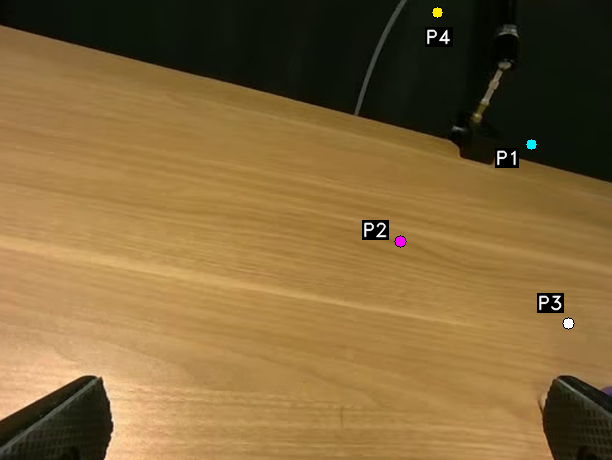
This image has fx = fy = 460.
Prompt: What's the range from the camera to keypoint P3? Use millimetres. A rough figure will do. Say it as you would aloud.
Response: three hundred sixty-seven millimetres

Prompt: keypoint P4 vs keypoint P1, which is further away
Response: keypoint P1

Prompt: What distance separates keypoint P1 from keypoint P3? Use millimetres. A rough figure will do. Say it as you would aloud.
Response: four hundred fifty-two millimetres

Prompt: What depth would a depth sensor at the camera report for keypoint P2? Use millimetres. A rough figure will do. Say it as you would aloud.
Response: four hundred millimetres

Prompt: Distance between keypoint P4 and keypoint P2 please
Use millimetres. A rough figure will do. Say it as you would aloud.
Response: three hundred seventy millimetres

